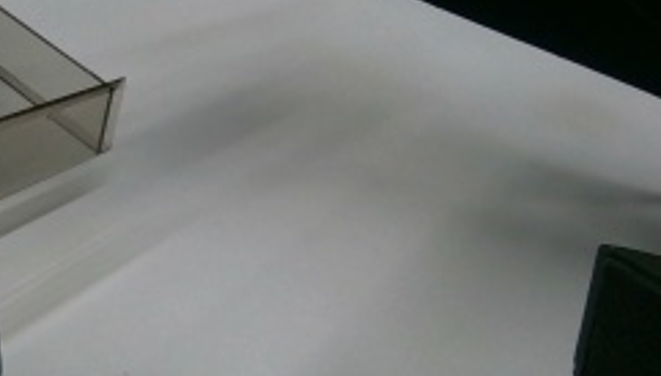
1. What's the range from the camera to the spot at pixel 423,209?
~30.7cm
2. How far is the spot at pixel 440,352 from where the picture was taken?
~22.8cm
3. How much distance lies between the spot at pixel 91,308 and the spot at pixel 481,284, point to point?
~16.6cm
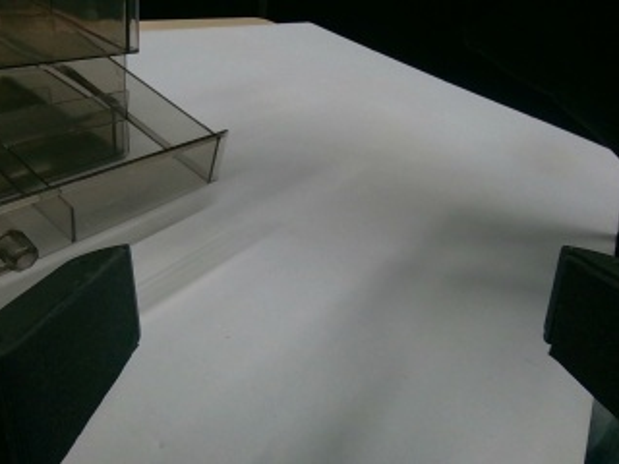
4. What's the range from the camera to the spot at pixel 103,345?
~7.4cm
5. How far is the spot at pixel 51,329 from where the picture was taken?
~6.0cm
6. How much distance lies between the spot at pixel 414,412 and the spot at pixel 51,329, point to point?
~15.6cm
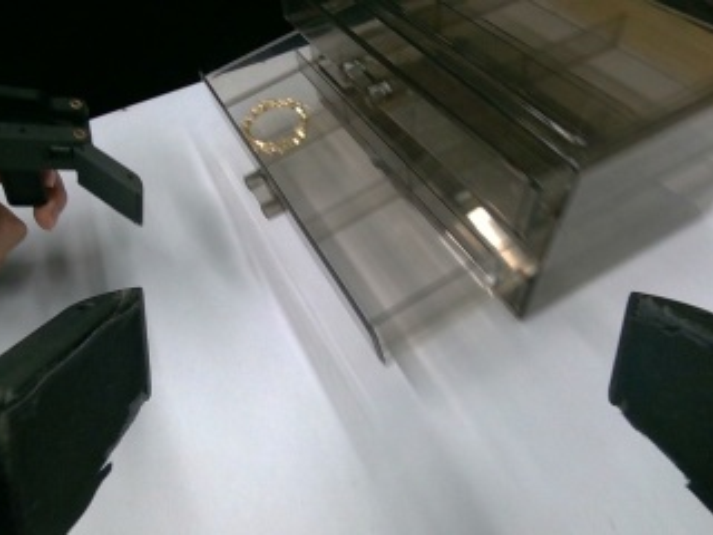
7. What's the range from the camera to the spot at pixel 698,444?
~7.5cm
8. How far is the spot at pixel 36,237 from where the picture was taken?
~32.2cm
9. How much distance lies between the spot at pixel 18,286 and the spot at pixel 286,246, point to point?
~17.5cm
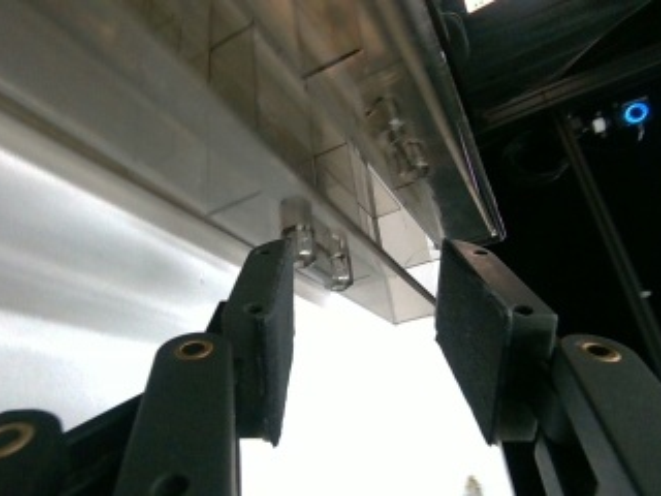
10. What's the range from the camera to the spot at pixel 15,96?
~12.1cm
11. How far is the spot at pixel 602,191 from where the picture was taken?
~142.7cm
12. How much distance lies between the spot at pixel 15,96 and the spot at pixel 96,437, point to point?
~10.5cm
